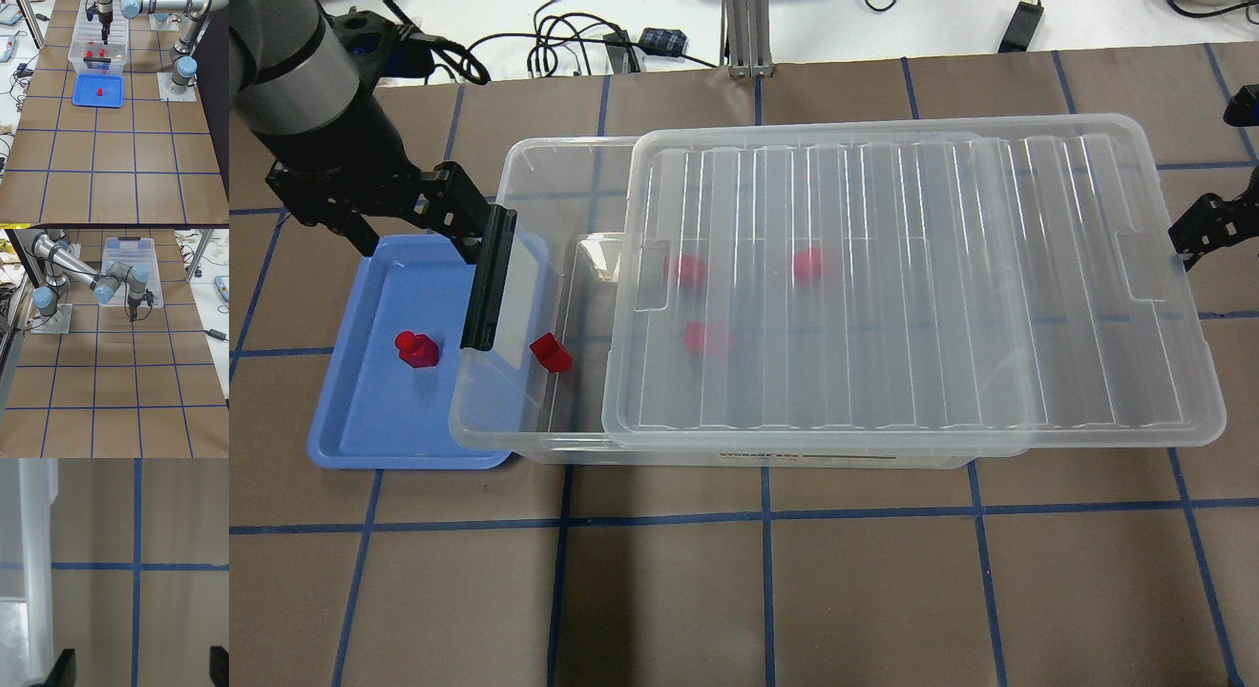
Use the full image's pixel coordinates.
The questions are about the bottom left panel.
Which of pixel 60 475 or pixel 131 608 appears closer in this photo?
pixel 60 475

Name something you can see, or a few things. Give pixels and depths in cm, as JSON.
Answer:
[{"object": "table", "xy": [185, 529], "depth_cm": 29.3}]

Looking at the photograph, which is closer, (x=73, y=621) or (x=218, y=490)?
(x=218, y=490)

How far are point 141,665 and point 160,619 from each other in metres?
0.08

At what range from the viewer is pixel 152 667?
339mm

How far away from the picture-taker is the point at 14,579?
12.65 inches

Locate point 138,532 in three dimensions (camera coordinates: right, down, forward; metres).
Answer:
(0.032, -0.055, 0.297)

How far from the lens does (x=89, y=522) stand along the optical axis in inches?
11.76

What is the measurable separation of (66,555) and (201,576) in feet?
0.63

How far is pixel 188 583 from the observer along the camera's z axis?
1.010 feet

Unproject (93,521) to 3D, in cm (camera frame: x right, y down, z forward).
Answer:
(-2.8, -6.9, 29.8)

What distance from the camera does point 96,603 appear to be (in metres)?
0.32

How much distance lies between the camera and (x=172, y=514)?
29.0 centimetres

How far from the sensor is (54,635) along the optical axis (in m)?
0.34

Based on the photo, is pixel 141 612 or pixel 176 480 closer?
pixel 176 480

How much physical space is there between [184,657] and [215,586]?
119 millimetres

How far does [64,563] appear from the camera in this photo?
12.30 inches

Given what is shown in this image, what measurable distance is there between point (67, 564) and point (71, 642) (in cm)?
12.1
